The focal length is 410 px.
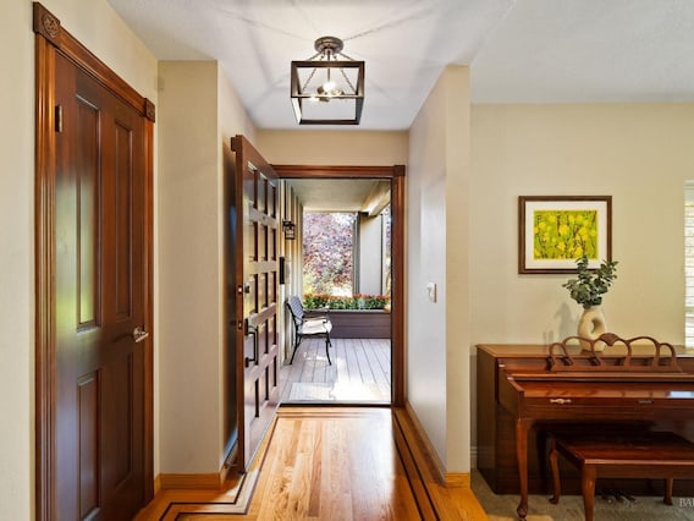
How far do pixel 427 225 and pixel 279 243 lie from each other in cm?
148

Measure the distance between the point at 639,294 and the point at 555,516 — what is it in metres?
1.56

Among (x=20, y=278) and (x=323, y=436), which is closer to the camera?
(x=20, y=278)

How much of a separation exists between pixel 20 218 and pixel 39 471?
843 millimetres

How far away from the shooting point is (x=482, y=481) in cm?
254

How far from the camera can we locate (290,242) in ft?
21.7

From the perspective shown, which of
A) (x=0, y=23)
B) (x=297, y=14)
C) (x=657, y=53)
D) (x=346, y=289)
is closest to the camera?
(x=0, y=23)

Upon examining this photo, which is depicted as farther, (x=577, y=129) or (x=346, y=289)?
(x=346, y=289)

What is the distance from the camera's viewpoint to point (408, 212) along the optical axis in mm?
3577

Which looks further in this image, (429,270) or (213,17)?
(429,270)

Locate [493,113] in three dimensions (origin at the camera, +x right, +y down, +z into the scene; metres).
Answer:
(1.00, -1.01, 2.84)

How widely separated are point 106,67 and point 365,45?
1246mm

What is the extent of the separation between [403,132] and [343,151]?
54 centimetres

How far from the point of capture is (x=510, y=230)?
2.81 meters

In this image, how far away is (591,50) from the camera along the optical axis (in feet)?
7.35

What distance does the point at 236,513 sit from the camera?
2.10 metres

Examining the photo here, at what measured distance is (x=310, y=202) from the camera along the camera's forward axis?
778 centimetres

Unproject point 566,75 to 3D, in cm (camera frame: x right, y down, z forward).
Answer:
(130, -110, 249)

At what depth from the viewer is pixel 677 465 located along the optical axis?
2002mm

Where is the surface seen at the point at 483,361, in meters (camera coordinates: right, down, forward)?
(0.86, 0.64, 2.63)

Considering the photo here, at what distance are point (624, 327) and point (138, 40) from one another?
3439mm

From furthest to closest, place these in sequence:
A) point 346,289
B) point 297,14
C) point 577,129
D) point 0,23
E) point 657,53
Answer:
point 346,289, point 577,129, point 657,53, point 297,14, point 0,23

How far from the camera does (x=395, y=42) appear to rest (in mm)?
2109
